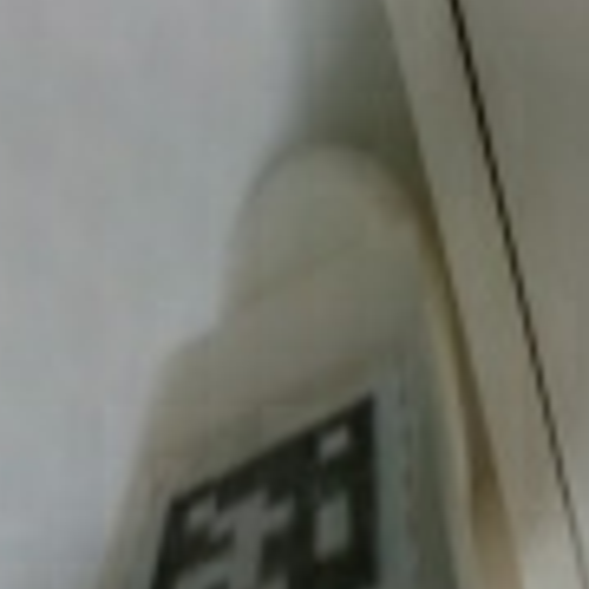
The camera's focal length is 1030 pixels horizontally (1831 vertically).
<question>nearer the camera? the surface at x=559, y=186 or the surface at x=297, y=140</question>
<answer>The surface at x=559, y=186</answer>
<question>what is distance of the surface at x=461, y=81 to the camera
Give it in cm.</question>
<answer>Roughly 11.2 centimetres</answer>
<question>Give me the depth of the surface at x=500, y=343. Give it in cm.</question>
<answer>Roughly 11.7 centimetres</answer>
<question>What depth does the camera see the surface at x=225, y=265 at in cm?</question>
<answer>Roughly 14.1 centimetres</answer>
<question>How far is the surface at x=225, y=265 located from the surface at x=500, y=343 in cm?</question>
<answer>Roughly 4.1 centimetres</answer>
